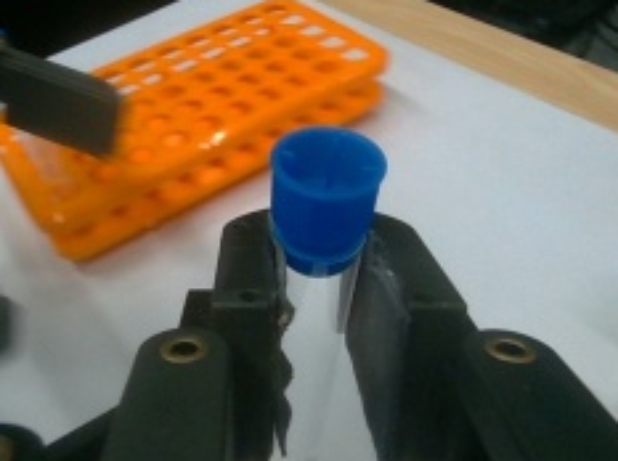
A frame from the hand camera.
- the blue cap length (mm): 20
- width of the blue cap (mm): 13
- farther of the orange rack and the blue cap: orange rack
